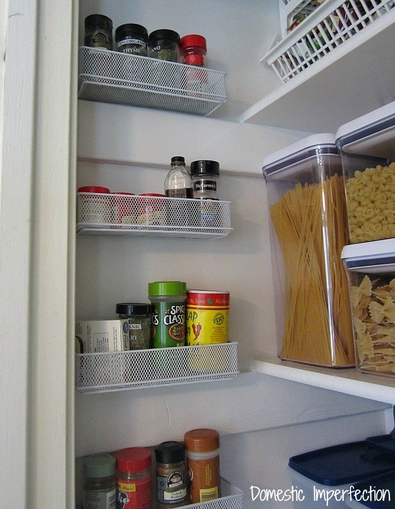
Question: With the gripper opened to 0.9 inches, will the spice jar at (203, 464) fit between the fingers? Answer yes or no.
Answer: No.

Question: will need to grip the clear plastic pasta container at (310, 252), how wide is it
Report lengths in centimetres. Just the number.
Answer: 10.3

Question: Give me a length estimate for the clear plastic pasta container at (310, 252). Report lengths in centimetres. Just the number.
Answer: 30.5

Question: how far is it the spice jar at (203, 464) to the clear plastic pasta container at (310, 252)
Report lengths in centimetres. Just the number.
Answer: 31.8

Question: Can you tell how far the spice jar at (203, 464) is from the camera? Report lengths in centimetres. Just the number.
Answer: 90.1

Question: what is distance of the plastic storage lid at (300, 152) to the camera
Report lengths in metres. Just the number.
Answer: 0.936

